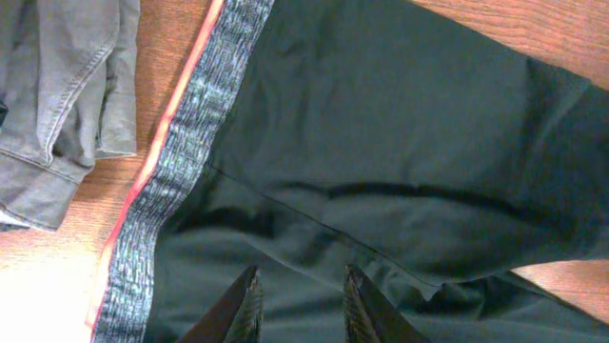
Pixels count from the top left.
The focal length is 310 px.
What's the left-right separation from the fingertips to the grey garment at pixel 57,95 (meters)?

left: 0.156 meters

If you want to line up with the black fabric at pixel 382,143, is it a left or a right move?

right

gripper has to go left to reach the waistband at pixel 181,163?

yes

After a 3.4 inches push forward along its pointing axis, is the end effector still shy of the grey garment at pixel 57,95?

yes

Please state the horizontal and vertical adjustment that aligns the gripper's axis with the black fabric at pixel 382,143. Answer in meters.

right: 0.069 meters, then down: 0.027 meters

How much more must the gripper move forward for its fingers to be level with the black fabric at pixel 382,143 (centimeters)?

approximately 19.0 centimeters

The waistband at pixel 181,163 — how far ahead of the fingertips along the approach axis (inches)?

approximately 6.2 inches

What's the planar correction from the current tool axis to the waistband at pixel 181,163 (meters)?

left: 0.100 meters, then down: 0.032 meters

